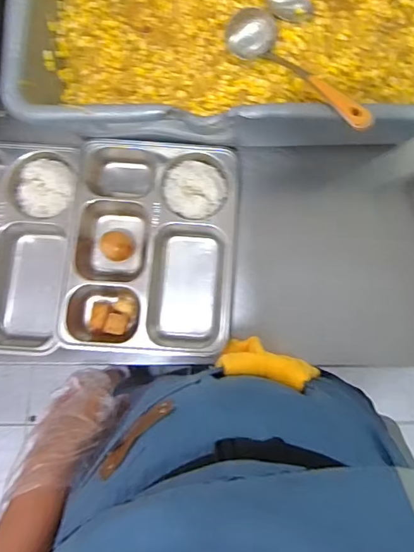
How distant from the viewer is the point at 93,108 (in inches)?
19.06

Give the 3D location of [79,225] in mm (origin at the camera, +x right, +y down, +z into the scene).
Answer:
(-169, -76, 600)

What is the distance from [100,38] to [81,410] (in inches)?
18.98

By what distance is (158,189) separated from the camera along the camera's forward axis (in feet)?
1.97

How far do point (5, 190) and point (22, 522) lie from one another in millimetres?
398

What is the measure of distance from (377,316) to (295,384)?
272 mm

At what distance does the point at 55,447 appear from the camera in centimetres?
50.2

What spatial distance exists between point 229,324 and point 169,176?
0.22 meters

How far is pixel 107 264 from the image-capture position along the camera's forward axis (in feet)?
2.07

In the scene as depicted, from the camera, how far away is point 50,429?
0.53 metres

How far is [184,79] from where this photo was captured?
1.826 ft

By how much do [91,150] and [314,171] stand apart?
339 millimetres

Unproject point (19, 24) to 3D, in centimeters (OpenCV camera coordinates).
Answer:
(-22.7, -31.1, 50.7)

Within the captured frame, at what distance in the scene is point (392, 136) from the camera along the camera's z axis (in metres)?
0.62

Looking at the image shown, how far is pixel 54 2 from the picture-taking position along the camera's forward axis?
568 mm

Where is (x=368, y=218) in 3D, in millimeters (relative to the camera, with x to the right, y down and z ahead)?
(256, -97, 668)

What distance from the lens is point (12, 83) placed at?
1.628 feet

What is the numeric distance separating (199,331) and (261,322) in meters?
0.16
